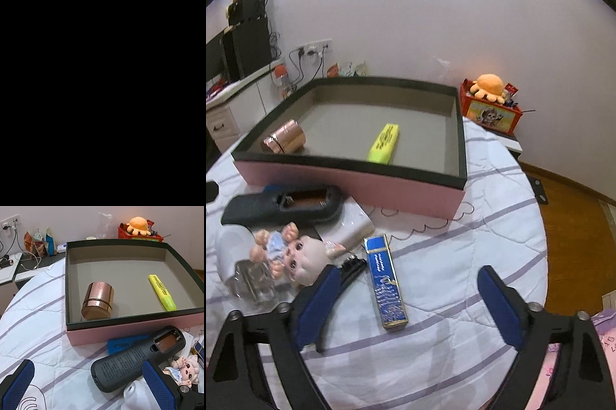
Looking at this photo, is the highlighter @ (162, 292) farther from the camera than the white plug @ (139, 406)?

Yes

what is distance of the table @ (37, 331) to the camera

21.0 centimeters

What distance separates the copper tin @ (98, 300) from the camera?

19.9 centimeters

